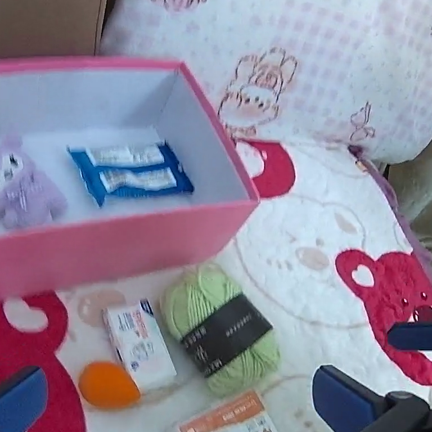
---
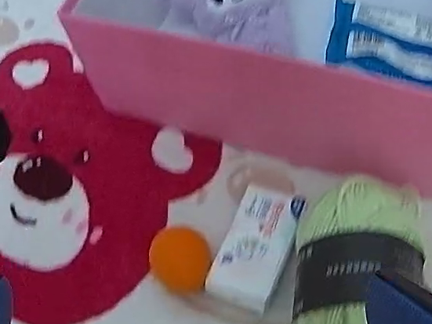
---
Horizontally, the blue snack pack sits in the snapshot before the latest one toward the left.
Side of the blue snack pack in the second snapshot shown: right.
